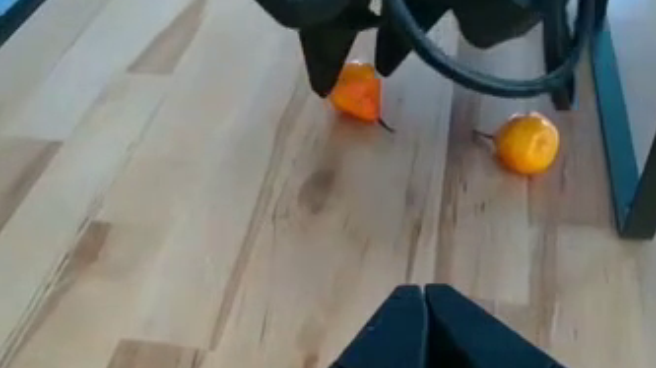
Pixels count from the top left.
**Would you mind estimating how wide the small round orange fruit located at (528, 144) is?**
3 centimeters

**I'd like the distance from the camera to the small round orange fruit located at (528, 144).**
33 centimeters

